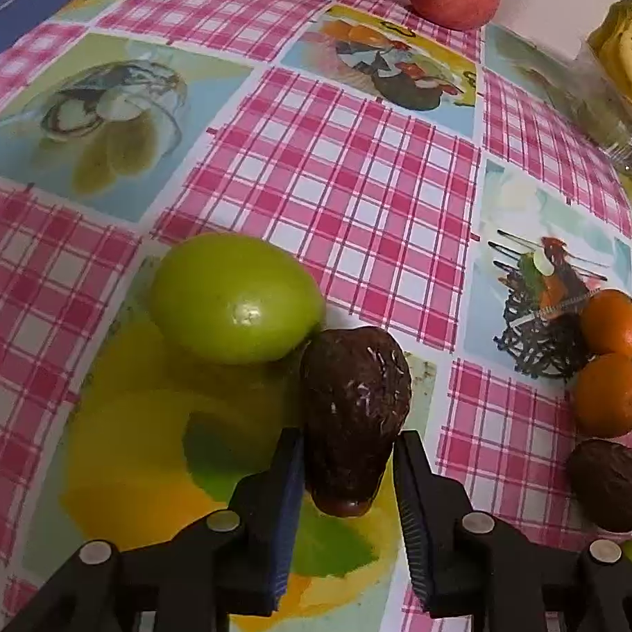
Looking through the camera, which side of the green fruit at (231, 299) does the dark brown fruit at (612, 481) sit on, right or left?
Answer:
Right.
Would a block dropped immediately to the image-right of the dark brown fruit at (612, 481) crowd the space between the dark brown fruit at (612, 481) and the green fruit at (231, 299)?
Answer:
No.
